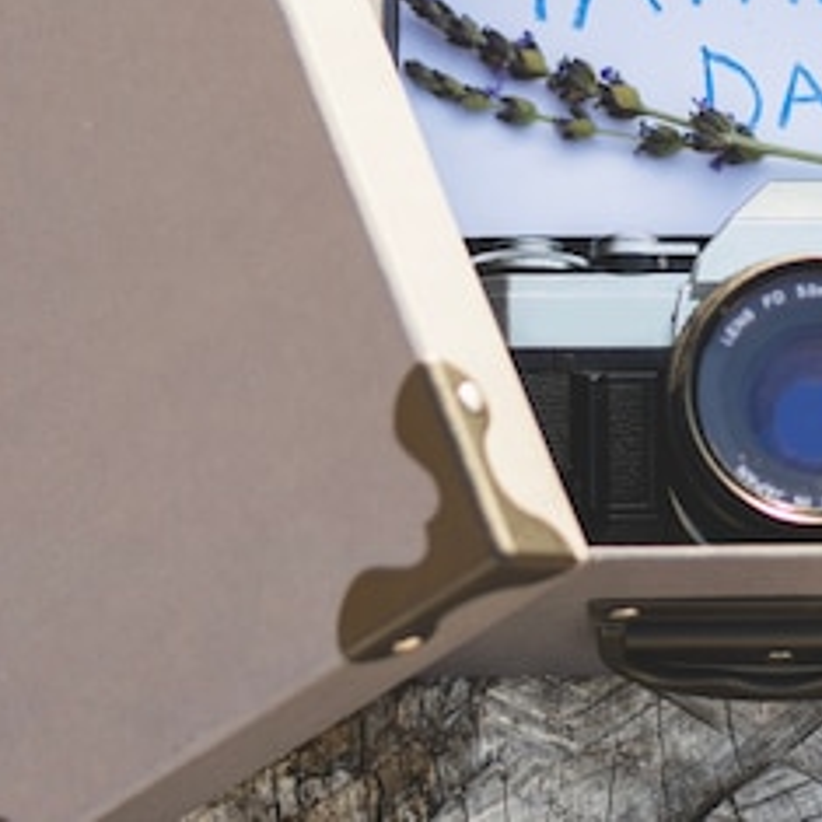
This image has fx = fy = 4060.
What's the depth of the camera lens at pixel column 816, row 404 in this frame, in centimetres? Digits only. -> 84.9
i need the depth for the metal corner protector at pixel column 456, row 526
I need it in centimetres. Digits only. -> 74.7
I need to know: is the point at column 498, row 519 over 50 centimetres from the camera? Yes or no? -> yes
